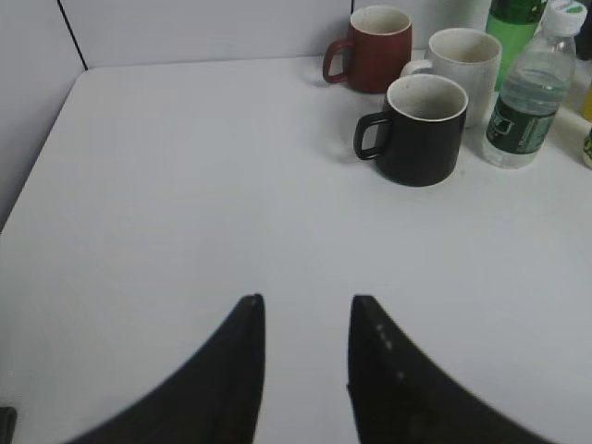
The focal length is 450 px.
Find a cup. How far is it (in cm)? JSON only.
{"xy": [420, 120], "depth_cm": 43.5}
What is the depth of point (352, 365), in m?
0.110
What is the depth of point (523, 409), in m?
0.329
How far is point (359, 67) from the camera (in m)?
0.593
